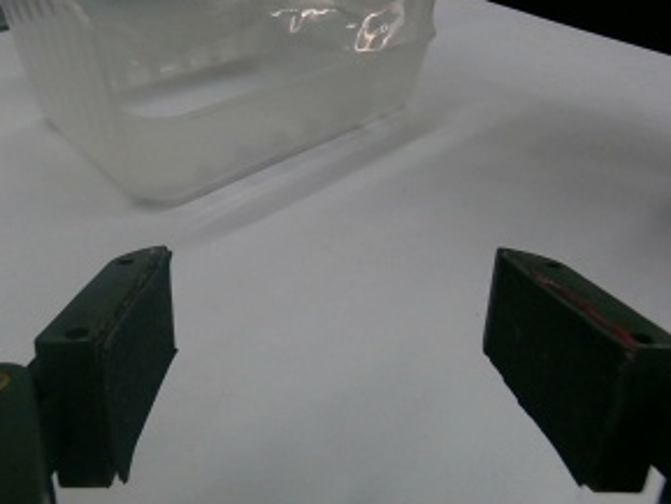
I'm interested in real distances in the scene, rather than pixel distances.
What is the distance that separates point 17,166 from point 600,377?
10.79 inches

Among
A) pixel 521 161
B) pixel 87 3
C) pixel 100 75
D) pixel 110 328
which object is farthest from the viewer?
pixel 521 161

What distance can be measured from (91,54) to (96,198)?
7.8 centimetres

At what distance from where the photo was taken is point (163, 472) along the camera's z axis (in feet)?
0.494

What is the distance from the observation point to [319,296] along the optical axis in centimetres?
21.6

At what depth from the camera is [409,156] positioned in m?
0.312

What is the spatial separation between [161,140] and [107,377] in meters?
0.166

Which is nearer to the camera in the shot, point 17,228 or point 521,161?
point 17,228

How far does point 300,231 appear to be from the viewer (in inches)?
9.65

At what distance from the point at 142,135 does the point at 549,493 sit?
20.0 cm

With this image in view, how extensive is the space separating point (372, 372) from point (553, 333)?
4.38 inches

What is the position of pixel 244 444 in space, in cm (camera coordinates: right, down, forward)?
(-3.0, 6.3, 16.2)

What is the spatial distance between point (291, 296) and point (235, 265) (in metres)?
0.029

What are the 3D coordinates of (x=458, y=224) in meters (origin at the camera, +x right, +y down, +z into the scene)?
(0.063, -0.014, 0.269)

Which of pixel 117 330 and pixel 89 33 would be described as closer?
pixel 117 330

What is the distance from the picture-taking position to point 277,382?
18.2 centimetres

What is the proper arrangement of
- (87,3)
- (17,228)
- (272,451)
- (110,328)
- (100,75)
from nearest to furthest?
(110,328), (272,451), (100,75), (17,228), (87,3)

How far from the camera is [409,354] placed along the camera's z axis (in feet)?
0.662

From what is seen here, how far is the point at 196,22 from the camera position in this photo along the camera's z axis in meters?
0.338

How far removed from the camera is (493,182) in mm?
305

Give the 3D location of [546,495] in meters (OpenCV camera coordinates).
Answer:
(0.067, 0.078, 0.168)

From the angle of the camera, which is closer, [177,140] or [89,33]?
[89,33]

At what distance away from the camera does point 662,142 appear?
0.379 m
